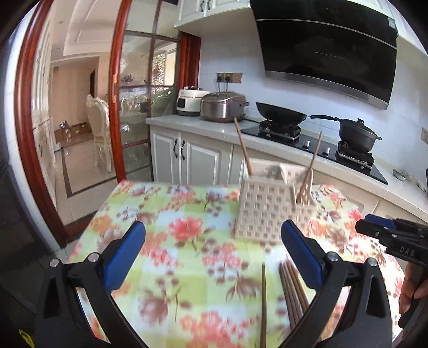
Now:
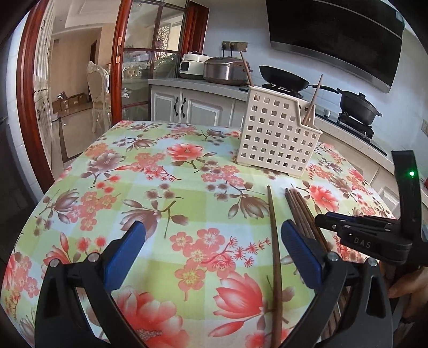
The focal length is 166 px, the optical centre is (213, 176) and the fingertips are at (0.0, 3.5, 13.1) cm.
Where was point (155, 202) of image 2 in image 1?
[164, 289]
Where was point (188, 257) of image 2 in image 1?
[195, 335]
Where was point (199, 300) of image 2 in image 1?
out of view
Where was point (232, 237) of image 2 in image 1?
[228, 317]
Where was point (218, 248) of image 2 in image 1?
[217, 326]
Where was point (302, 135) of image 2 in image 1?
[296, 213]
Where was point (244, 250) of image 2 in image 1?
[238, 326]
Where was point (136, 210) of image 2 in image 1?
[149, 297]
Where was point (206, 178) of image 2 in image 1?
[206, 262]
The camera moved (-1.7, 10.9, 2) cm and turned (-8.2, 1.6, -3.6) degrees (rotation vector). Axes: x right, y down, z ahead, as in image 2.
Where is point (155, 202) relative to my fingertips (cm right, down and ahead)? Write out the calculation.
In image 1: (164, 289)
Lens distortion: too large to triangulate
Depth ≈ 21.0 cm
Right of the camera ≈ -7.8 cm
Down from the camera ≈ 3.5 cm
From the fingertips = (right, down, depth) − fingertips = (-7.8, 3.5, 21.0) − (0.0, 3.5, 13.1) = (-7.8, 0.0, 7.9) cm
Between the fingers? no
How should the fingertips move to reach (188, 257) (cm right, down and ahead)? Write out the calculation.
In image 1: (195, 335)
Lens distortion: too large to triangulate
Depth ≈ 15.4 cm
Right of the camera ≈ -2.5 cm
Down from the camera ≈ 8.4 cm
From the fingertips = (right, down, depth) − fingertips = (-2.5, 8.4, 15.4) − (0.0, 3.5, 13.1) = (-2.5, 4.9, 2.3) cm
Between the fingers? no
